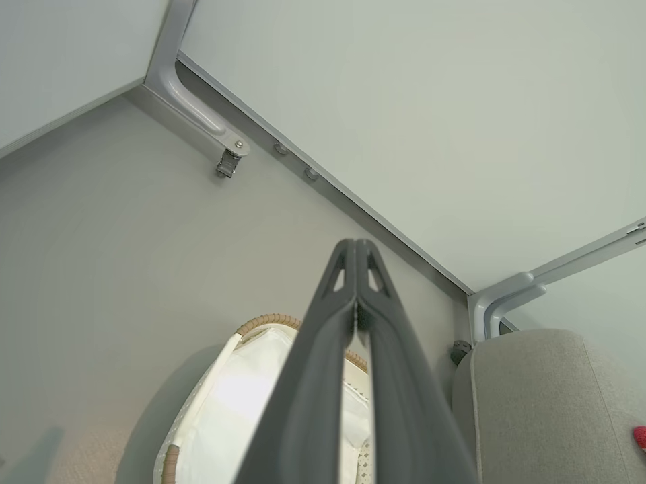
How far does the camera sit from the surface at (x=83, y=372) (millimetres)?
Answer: 404 mm.
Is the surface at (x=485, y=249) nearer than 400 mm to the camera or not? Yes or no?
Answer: No.
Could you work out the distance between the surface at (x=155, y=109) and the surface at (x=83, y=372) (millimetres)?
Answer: 483 mm.
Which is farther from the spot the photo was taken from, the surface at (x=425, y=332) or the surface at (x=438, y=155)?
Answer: The surface at (x=425, y=332).
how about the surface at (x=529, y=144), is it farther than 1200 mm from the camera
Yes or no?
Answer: No.
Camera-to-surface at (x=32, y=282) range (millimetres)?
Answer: 414 mm.
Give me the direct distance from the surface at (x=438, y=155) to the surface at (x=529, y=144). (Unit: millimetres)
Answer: 169 mm.
